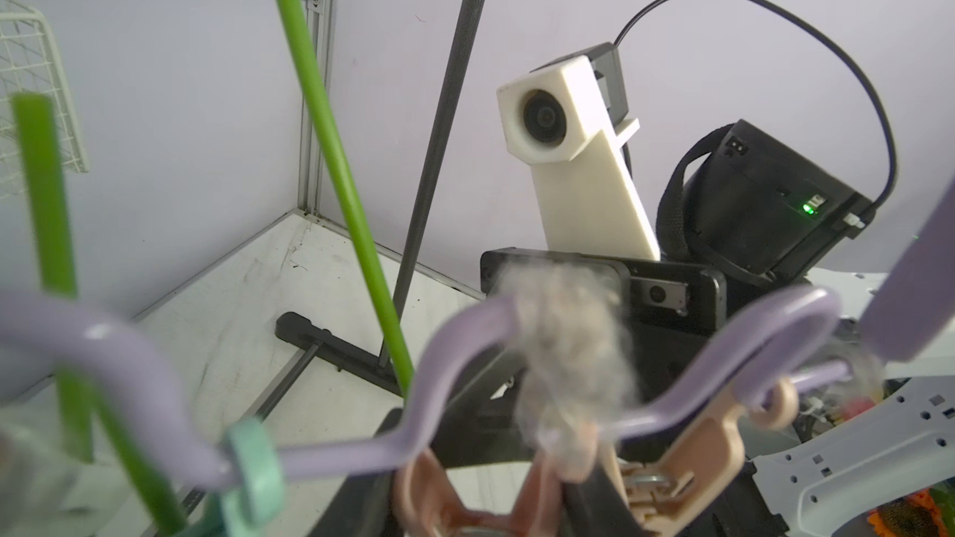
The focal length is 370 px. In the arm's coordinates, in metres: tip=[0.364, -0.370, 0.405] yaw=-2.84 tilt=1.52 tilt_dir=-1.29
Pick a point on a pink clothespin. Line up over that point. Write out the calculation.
Pink clothespin: at (418, 488)
Going straight down, the gripper lands at: (466, 462)
Offset right in the picture ≈ -0.015 m
Offset up in the picture ≈ -0.017 m
Picture right, in the arm's axes = (cos(yaw), sin(yaw)) = (cos(-2.84), sin(-2.84)) = (-0.955, -0.297)
Picture up, in the arm's axes = (-sin(yaw), cos(yaw)) = (0.297, -0.955)
Move = offset right * picture right + offset up * picture up = -0.015 * (-0.955, -0.297) + (-0.017) * (0.297, -0.955) = (0.009, 0.021) m
New position = tip + move = (0.364, -0.370) + (0.009, 0.021) = (0.373, -0.349) m
Length of the move = sqrt(0.009^2 + 0.021^2) = 0.023 m
Lined up already (within 0.02 m)? 0.023 >= 0.02, so no
